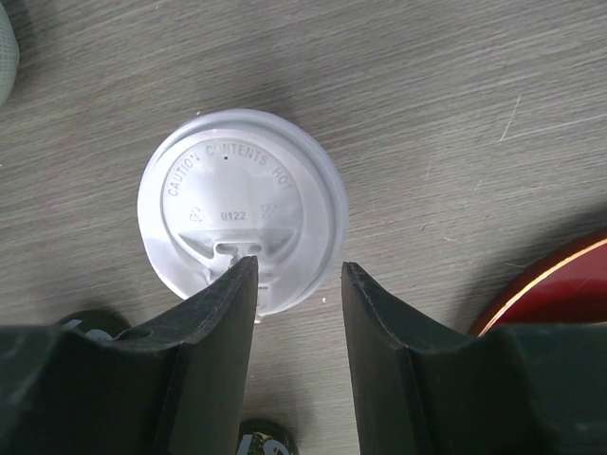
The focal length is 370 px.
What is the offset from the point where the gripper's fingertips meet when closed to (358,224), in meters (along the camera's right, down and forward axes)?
(0.038, -0.020, 0.100)

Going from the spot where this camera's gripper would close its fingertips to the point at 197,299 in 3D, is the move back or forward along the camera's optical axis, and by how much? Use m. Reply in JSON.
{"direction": "back", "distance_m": 0.048}

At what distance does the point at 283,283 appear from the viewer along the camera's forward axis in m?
0.15

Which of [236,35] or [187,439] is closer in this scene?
[187,439]

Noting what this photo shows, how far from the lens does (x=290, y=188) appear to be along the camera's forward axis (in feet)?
0.47

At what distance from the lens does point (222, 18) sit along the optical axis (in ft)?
0.72

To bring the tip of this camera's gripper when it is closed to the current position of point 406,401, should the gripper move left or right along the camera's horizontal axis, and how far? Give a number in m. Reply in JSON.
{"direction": "right", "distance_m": 0.019}

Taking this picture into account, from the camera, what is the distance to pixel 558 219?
0.23 meters

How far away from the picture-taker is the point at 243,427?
29.3 cm

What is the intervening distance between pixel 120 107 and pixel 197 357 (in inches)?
8.84

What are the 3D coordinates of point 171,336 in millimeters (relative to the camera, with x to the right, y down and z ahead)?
(-27, 22, 75)

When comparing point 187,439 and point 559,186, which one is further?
point 559,186

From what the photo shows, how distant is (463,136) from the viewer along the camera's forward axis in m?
0.23

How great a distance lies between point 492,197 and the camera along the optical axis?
23.5 cm

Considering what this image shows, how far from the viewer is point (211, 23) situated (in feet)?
0.72

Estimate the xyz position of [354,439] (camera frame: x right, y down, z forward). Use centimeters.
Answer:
(4.0, 17.5, 30.3)

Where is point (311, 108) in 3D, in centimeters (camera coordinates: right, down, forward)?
(0.4, -7.3, 23.0)

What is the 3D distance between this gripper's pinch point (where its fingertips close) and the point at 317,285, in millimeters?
14

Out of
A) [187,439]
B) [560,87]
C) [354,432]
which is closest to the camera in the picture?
[187,439]

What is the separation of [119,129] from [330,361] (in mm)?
224

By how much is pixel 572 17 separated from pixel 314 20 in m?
0.14

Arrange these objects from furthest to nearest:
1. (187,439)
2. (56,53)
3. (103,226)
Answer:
(103,226) → (56,53) → (187,439)

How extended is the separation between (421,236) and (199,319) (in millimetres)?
191

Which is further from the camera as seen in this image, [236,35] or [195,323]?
[236,35]

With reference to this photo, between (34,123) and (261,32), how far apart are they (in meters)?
0.17

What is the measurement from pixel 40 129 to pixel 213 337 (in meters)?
0.25

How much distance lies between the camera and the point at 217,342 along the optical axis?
0.08 m
